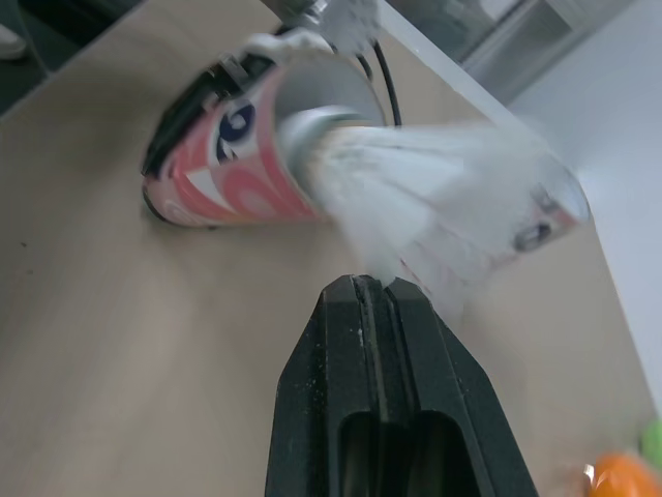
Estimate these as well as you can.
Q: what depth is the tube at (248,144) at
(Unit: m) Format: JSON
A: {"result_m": 0.160}
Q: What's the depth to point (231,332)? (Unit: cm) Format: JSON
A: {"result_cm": 24.0}
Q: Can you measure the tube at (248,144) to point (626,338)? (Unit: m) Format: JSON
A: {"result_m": 0.646}
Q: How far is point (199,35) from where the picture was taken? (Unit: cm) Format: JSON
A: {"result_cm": 34.9}
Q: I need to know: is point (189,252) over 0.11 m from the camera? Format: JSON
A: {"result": true}
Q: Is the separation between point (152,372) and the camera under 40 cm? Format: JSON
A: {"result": true}
